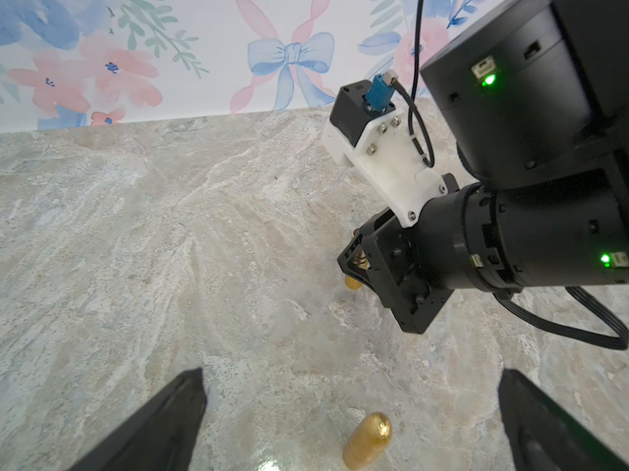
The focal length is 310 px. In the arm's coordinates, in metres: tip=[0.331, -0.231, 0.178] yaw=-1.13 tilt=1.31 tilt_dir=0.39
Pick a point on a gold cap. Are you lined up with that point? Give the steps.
Gold cap: pixel (369, 441)
Spot straight below the gripper: below the image
Gap right in the image ~ 0.030 m
Gap up in the image ~ 0.010 m
Image right, in the arm's axes = (cos(yaw), sin(yaw)) = (cos(-1.13), sin(-1.13)) = (0.427, -0.904)
Image up, in the arm's axes = (-sin(yaw), cos(yaw)) = (0.904, 0.427)
Move = gap right * image right + gap up * image up = 0.030 * (0.427, -0.904) + 0.010 * (0.904, 0.427) = (0.022, -0.023) m
New position = tip + move = (0.331, -0.231) + (0.022, -0.023) = (0.353, -0.254) m
Distance to move = sqrt(0.022**2 + (-0.023)**2) = 0.032 m
Lined up (within 0.02 m)? 0.032 >= 0.02, so no
